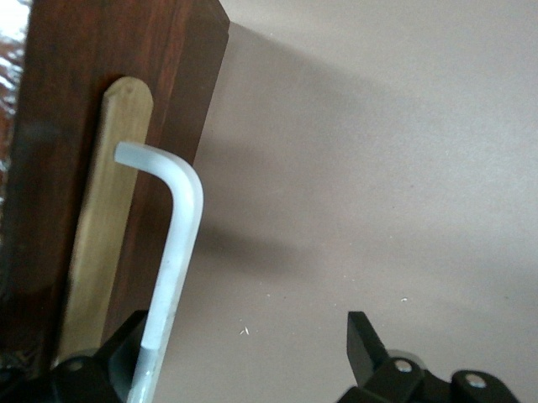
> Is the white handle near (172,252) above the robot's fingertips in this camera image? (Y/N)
Y
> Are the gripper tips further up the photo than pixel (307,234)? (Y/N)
N
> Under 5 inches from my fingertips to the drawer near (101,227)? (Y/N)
Y
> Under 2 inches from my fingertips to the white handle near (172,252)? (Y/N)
N
